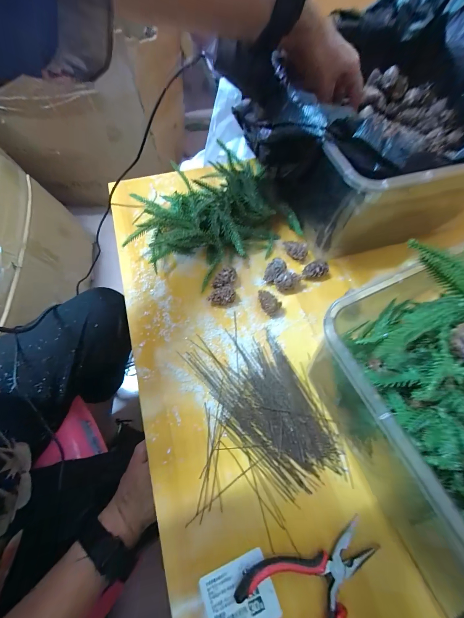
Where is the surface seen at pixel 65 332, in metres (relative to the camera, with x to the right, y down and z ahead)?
(-0.267, 0.037, 0.406)

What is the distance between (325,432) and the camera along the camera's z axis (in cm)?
26.9

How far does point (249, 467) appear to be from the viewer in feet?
0.847

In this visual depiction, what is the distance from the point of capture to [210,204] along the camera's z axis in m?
0.346

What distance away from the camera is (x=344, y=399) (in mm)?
286

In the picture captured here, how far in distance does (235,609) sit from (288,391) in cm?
18.8

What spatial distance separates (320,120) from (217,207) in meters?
0.147

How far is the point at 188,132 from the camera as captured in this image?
1.312 m

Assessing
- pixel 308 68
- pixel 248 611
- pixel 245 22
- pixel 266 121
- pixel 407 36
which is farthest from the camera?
pixel 407 36

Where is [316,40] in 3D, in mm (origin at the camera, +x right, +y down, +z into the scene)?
(83, -264, 248)

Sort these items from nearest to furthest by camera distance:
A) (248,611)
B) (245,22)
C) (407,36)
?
(248,611) → (245,22) → (407,36)

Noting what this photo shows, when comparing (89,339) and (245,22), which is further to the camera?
(89,339)

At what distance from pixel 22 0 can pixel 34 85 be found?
0.659 metres

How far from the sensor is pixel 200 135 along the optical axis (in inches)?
51.61

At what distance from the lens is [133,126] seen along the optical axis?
79.9 centimetres

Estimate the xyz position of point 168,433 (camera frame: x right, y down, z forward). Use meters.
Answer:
(-0.067, 0.132, 0.267)

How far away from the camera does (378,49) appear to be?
0.370 metres

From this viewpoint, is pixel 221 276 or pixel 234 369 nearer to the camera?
pixel 234 369

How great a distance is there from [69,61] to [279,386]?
1.110 ft

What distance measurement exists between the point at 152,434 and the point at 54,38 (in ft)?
1.103

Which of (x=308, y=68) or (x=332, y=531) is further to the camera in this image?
(x=308, y=68)

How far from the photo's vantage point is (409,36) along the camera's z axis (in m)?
0.356

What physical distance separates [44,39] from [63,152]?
0.869 m
